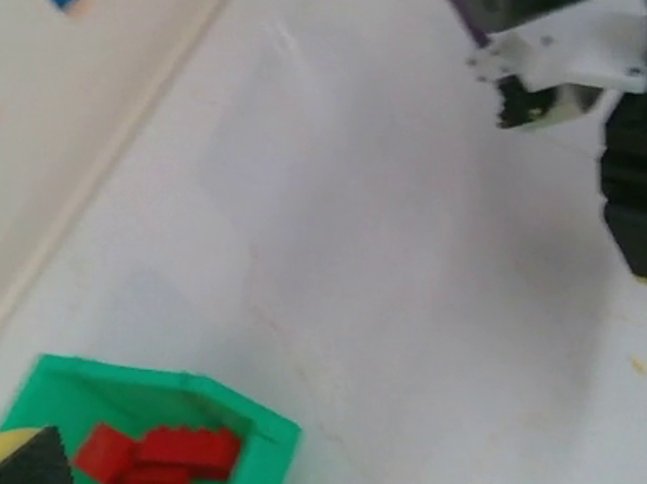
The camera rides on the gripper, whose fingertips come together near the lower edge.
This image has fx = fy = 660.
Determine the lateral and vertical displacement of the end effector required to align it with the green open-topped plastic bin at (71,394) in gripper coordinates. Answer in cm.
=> Left by 19.7 cm and down by 22.5 cm
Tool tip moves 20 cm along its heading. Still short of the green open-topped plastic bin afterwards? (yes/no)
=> Yes
